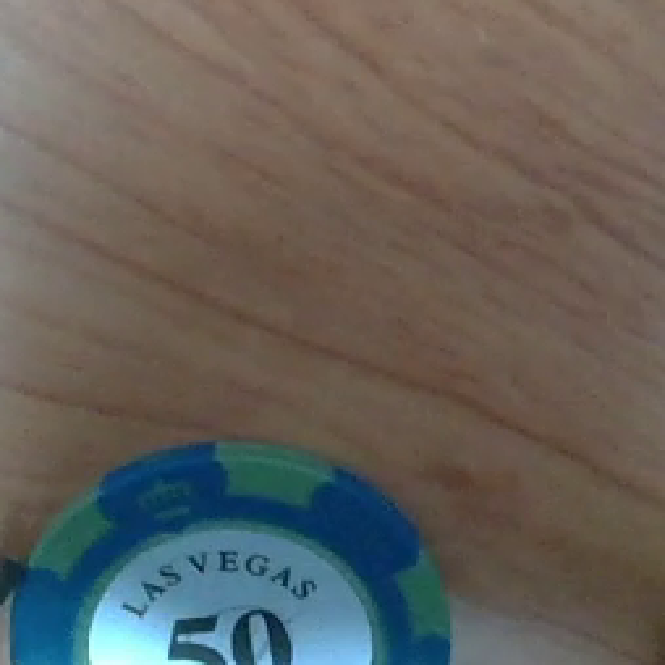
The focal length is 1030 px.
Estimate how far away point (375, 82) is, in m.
0.079
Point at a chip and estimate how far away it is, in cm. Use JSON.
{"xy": [229, 613], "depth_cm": 9.0}
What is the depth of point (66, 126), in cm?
7.9
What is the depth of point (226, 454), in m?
0.087
